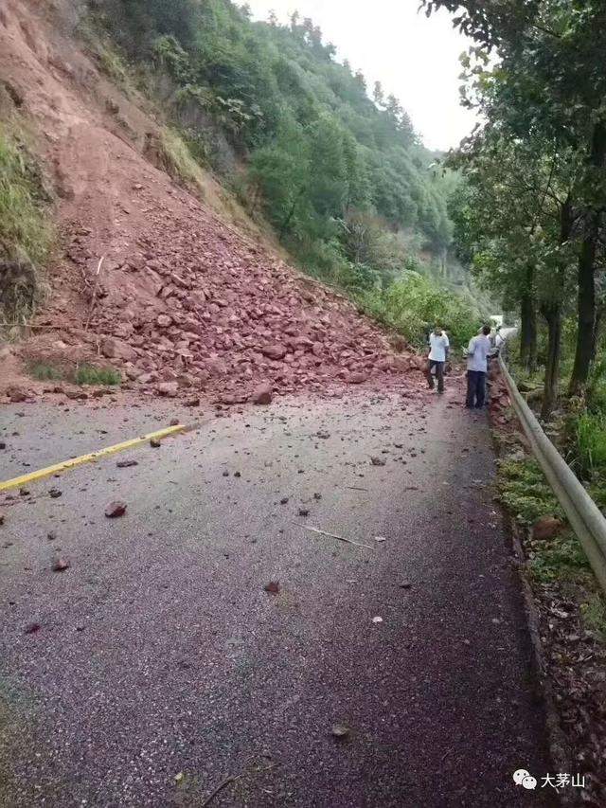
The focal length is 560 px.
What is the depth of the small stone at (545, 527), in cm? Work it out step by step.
Opposite edges: (532, 528), (561, 528)
True size ≈ 23.3 cm
Apparent size = 561 − 532 = 29 px
Distance = focal length × true size / apparent size = 560 × 23.3 / 29 = 449.9 cm
